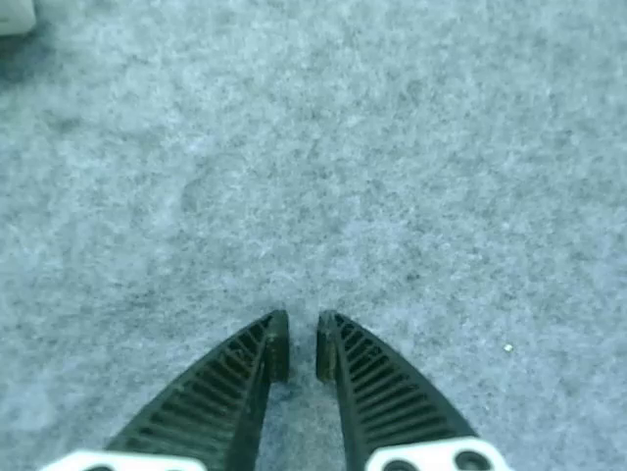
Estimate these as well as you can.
Check whether the distance from the camera to point (113, 410) is below 20 centimeters. Answer: Yes
Depth estimate for point (274, 337), please. [cm] A rough figure will do. Answer: Roughly 10 centimeters
Depth estimate for point (135, 269), please. [cm] A rough figure will do. Answer: Roughly 12 centimeters
Taking depth into account, what's the distance between point (3, 340) and point (274, 337)? [cm] A rough figure will do. Answer: Roughly 7 centimeters
What's the 3D distance point (509, 278) to point (135, 269)? [cm] A rough figure will do. Answer: Roughly 10 centimeters
What distance separates point (604, 257) from the camera? [cm] A rough figure will do. Answer: Roughly 13 centimeters
